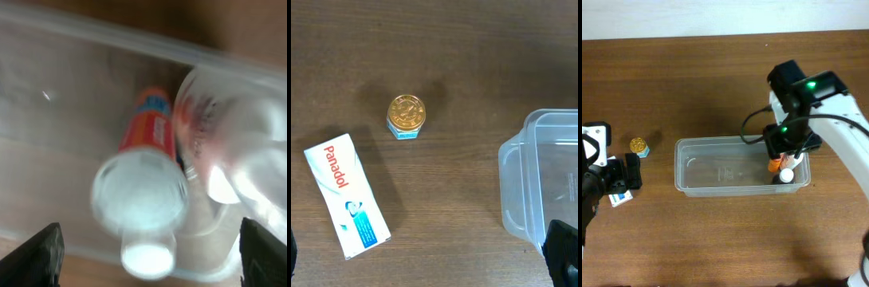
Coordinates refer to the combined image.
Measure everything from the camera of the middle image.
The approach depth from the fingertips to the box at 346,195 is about 14.4 cm.
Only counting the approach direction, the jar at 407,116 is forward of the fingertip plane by 18.6 cm.
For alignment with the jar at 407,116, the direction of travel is left.
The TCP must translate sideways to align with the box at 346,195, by 7.8 cm to the left.
